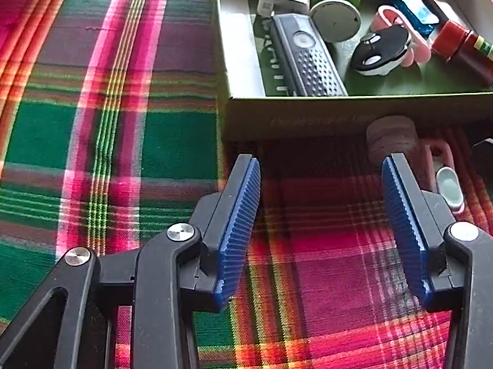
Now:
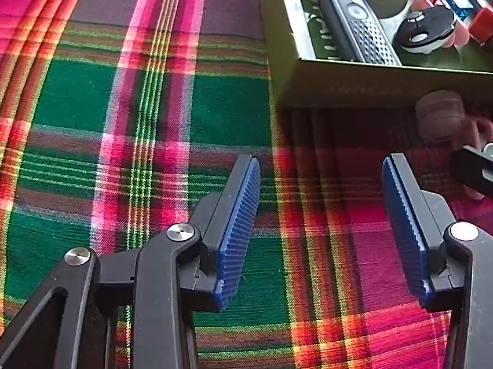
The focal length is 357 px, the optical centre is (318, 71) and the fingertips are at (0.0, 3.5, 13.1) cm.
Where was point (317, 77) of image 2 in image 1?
[255, 113]
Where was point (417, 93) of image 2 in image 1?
[366, 120]
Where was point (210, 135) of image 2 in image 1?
[159, 169]
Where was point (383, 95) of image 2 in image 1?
[328, 125]
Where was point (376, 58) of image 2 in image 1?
[318, 88]
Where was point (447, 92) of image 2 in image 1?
[396, 117]
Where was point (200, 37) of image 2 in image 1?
[153, 75]
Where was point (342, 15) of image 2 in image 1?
[287, 45]
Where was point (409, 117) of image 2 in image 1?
[359, 144]
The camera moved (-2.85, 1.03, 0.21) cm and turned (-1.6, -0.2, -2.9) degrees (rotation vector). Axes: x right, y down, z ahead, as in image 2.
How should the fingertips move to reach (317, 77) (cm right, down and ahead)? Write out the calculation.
Same point in image 1: (255, 113)
Lens distortion: small
Without the rotation = (255, 113) rotated by (1.6, 0.2, 2.9) degrees = (255, 100)
Shift in x = 255 - 317 = -62 px
Pixels from centre = 255 - 318 = -63 px
Depth = (focal length * move right - pixels from centre * move ahead) / shift = (357 * (-2.85) - (-63) * 0.21) / (-62) = (-1017.45 - (-13.23)) / (-62) = -1004.22 / (-62) = 16.2 cm
Right of the camera = (x - centre x) * depth / focal length = (317 - 318) * 16.2 / 357 = 0.0 cm
Down from the camera = (y - centre y) * depth / focal length = (77 - 71) * 16.2 / 357 = 0.3 cm
Offset = (right, down, depth) - fingertips = (0.0, 0.3, 16.2) - (0.0, 3.5, 13.1) = (0.0, -3.2, 3.1) cm
Would closing now pinch that exact spot? no
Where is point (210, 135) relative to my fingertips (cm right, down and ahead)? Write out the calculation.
Same point in image 1: (159, 169)
Lens distortion: too large to triangulate
Estimated depth ≈ 15.1 cm
Right of the camera ≈ -4.8 cm
Down from the camera ≈ 2.8 cm
Offset = (right, down, depth) - fingertips = (-4.8, 2.8, 15.1) - (0.0, 3.5, 13.1) = (-4.8, -0.7, 2.0) cm
Would closing now pinch that exact spot? no
